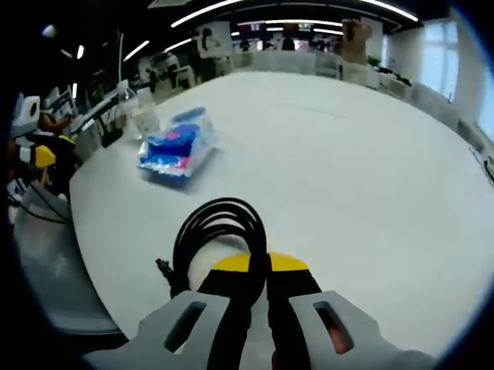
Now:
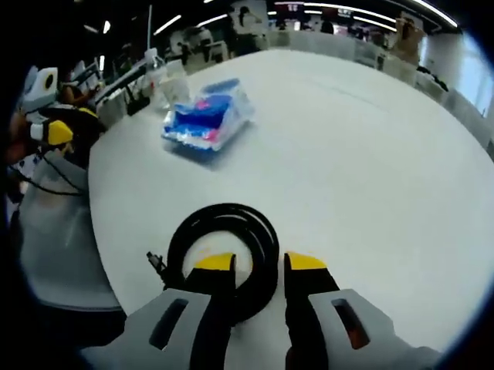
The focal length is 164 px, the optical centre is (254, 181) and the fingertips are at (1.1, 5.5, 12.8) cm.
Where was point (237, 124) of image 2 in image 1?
[204, 151]
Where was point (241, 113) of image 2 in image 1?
[208, 141]
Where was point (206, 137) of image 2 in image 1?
[178, 165]
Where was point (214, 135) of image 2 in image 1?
[185, 163]
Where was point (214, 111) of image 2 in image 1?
[183, 140]
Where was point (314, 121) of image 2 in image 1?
[276, 139]
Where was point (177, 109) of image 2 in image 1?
[150, 140]
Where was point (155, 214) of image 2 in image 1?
[140, 238]
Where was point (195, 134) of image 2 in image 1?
[168, 163]
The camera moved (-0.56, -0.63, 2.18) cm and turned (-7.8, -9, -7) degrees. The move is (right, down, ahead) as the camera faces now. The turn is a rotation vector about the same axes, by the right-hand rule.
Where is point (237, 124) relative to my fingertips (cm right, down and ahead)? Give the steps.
Same point in image 1: (204, 151)
Lens distortion: small
With the camera's turn undone = (204, 151) rotated by (7.8, 9, 7) degrees = (235, 124)
Disparity in x = 235 - 237 = -2 px, too small to triangulate
Depth by eye: about 21.2 cm
Right of the camera: about -2.3 cm
Down from the camera: about -7.7 cm
Offset = (right, down, depth) - fingertips = (-2.3, -7.7, 21.2) - (1.1, 5.5, 12.8) = (-3.4, -13.2, 8.4) cm
Between the fingers? no
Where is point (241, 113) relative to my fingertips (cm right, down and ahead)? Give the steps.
Same point in image 1: (208, 141)
Lens distortion: small
With the camera's turn undone = (208, 141) rotated by (7.8, 9, 7) degrees = (240, 114)
Disparity in x = 240 - 241 = -1 px, too small to triangulate
Depth by eye: about 22.2 cm
Right of the camera: about -1.8 cm
Down from the camera: about -9.7 cm
Offset = (right, down, depth) - fingertips = (-1.8, -9.7, 22.2) - (1.1, 5.5, 12.8) = (-2.9, -15.2, 9.4) cm
Between the fingers? no
